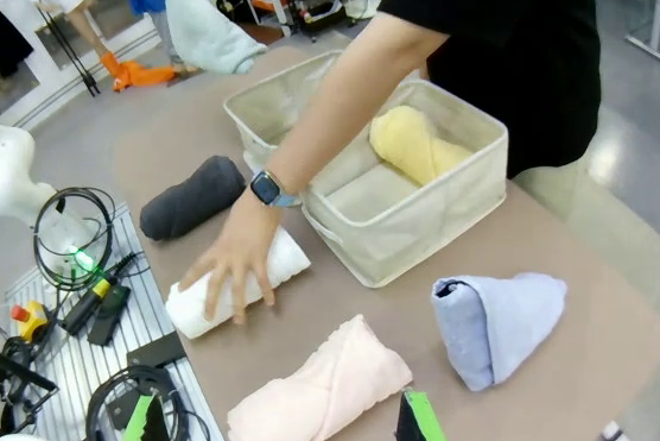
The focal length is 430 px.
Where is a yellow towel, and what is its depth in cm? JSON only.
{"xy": [403, 140], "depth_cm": 65.1}
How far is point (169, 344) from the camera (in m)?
0.84
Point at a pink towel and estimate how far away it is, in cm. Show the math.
Location: (290, 415)
Edge pixels: (295, 373), (338, 430)
Size in pixels = sqrt((338 - 295)^2 + (430 - 373)^2) = 71 px
Physical size ≈ 8.4 cm
Depth = focal length * physical size / size in pixels = 430 * 8.4 / 71 = 50.9 cm
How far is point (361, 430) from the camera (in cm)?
51.2
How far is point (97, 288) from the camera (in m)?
0.96
